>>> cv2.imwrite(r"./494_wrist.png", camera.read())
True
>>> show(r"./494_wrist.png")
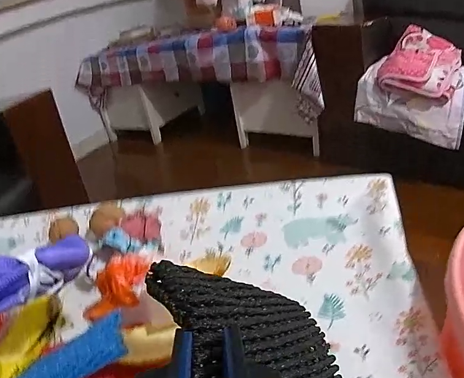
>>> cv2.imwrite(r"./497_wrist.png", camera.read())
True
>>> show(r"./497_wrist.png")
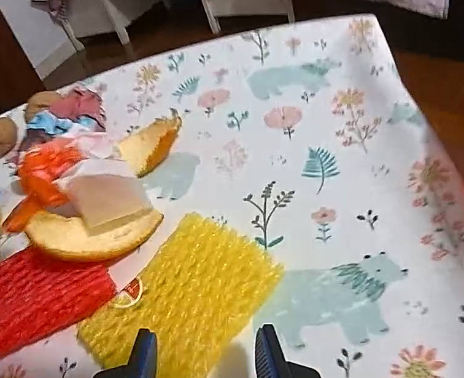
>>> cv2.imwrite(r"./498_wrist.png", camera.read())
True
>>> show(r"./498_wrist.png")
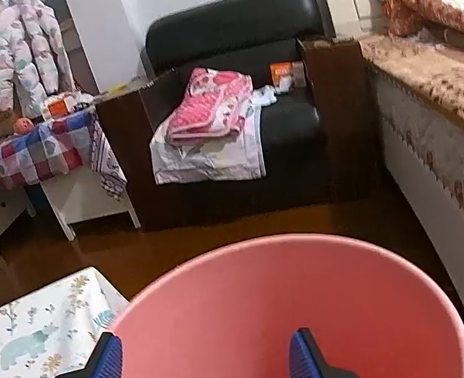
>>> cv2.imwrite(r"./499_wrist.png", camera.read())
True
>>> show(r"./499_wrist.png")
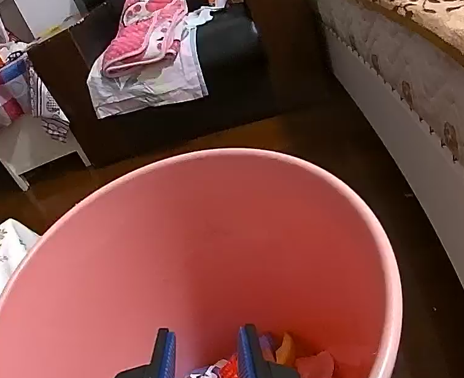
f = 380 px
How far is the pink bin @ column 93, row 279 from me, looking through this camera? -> 253 millimeters.
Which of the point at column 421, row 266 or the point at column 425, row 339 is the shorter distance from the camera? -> The point at column 425, row 339.
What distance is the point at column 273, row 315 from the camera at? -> 315 millimeters.
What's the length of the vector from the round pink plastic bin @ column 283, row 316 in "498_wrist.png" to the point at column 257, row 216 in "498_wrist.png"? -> 1055 millimeters.
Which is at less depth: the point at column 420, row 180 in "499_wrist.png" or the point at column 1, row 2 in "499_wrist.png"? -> The point at column 420, row 180 in "499_wrist.png".
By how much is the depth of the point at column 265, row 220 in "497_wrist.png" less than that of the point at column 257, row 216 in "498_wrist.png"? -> 1168 millimeters.
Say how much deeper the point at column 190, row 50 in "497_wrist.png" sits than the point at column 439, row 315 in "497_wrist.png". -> 179 millimeters.
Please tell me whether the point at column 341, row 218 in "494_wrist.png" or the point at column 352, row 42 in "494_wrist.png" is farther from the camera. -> The point at column 352, row 42 in "494_wrist.png".
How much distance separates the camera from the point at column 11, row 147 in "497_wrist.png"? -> 296 millimeters.
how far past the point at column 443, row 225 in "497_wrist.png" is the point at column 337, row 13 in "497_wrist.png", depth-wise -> 1016 millimeters.
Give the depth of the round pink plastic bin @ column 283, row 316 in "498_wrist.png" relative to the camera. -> 296 millimeters.
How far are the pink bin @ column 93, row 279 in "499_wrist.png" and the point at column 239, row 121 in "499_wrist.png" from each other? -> 1065 millimeters.
